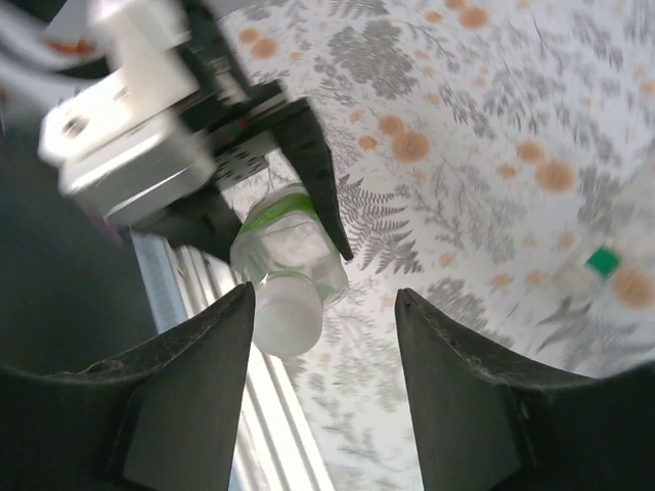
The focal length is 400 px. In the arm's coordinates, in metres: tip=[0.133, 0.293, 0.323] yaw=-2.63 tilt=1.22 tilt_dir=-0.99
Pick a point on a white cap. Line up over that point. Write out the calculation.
White cap: at (289, 314)
Going straight down, the gripper lands at: (381, 358)
Error right in the image ~ -0.019 m
Error up in the image ~ -0.004 m
Image right, in the arm's axes = (cos(yaw), sin(yaw)) = (cos(-2.63), sin(-2.63)) = (-0.872, -0.490)
Image up, in the arm's axes = (-sin(yaw), cos(yaw)) = (0.490, -0.872)
Move = error right * image right + error up * image up = -0.019 * (-0.872, -0.490) + (-0.004) * (0.490, -0.872) = (0.015, 0.013) m
Goal = tip + move = (0.133, 0.293) + (0.015, 0.013) = (0.148, 0.306) m
Length of the move = sqrt(0.015**2 + 0.013**2) = 0.01985 m
Lined up before moving (within 0.02 m)? 0.01985 < 0.02, so yes
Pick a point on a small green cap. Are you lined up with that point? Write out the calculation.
Small green cap: at (604, 262)
Going straight down, the gripper lands at: (381, 358)
Error right in the image ~ 0.223 m
Error up in the image ~ 0.086 m
Image right, in the arm's axes = (cos(yaw), sin(yaw)) = (cos(-2.63), sin(-2.63)) = (-0.872, -0.490)
Image up, in the arm's axes = (-sin(yaw), cos(yaw)) = (0.490, -0.872)
Move = error right * image right + error up * image up = 0.223 * (-0.872, -0.490) + 0.086 * (0.490, -0.872) = (-0.152, -0.184) m
Goal = tip + move = (0.133, 0.293) + (-0.152, -0.184) = (-0.019, 0.109) m
Length of the move = sqrt((-0.152)**2 + (-0.184)**2) = 0.239 m
Lined up (within 0.02 m)? 0.239 >= 0.02, so no
